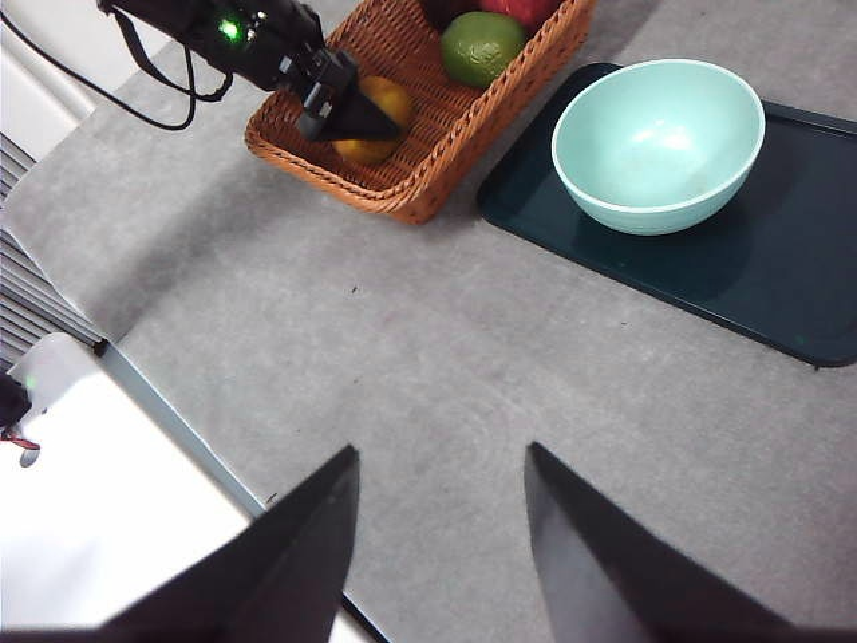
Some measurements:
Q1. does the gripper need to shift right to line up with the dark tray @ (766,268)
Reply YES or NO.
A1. YES

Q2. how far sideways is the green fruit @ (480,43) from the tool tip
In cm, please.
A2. Right by 3 cm

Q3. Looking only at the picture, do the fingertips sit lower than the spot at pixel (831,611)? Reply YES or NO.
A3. NO

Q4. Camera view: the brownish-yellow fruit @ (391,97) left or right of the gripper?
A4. Left

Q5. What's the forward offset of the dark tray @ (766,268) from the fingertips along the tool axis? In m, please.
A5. 0.24 m

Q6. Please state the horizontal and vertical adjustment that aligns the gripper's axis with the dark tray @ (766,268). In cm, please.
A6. Right by 19 cm / down by 3 cm

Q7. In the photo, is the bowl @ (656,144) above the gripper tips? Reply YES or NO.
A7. YES

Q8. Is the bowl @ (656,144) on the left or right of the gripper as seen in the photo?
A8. Right

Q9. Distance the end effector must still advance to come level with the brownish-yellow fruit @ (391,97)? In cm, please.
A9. 39 cm

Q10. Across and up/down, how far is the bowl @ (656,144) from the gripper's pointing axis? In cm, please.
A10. Right by 15 cm / up by 3 cm

